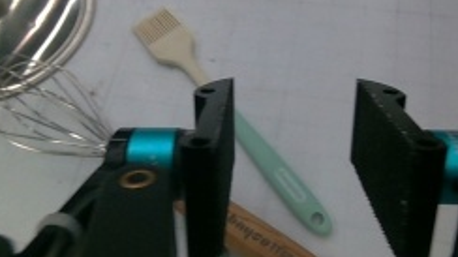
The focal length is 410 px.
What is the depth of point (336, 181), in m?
0.25
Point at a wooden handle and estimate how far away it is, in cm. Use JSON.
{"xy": [256, 241], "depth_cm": 21.4}
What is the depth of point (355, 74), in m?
0.28
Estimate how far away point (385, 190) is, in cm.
8.9
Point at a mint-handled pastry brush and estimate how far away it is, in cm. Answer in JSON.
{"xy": [162, 32], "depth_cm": 30.5}
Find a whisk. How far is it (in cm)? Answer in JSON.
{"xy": [44, 115], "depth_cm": 28.6}
